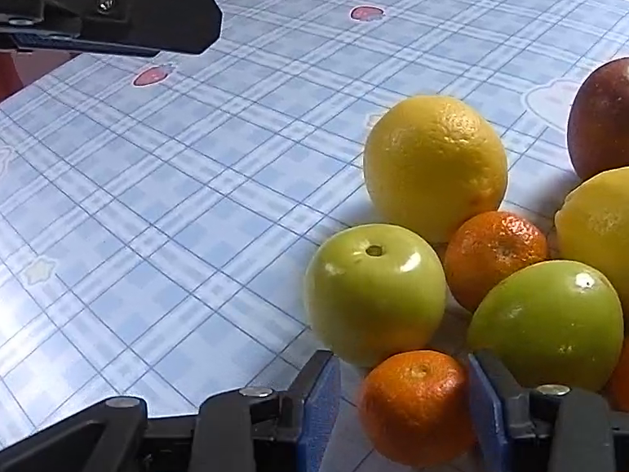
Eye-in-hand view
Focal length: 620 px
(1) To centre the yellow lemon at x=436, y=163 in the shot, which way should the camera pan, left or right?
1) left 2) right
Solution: 2) right
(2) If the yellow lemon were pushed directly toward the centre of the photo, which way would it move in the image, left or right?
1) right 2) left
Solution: 2) left
